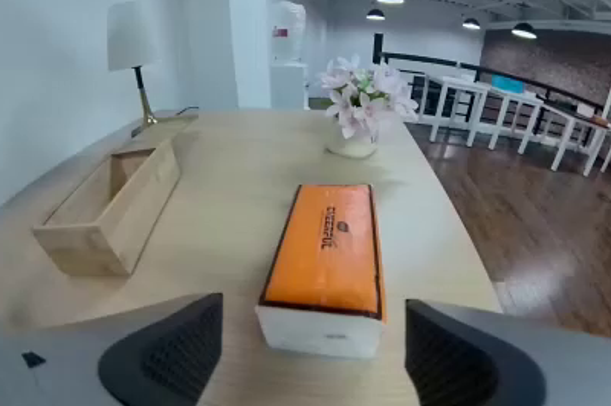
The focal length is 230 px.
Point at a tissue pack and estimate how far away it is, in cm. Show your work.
Pixel: (324, 263)
Endpoints: (269, 271), (379, 271)
Span in pixels = 379 − 269 = 110 px
Physical span ≈ 7.8 cm
Distance = focal length × physical span ÷ span in pixels = 230 × 7.8 ÷ 110 = 16.3 cm
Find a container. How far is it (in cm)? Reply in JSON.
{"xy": [109, 208], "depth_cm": 19.2}
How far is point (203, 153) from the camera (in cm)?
48.5
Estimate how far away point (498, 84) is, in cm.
202.5
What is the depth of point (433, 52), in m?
4.29
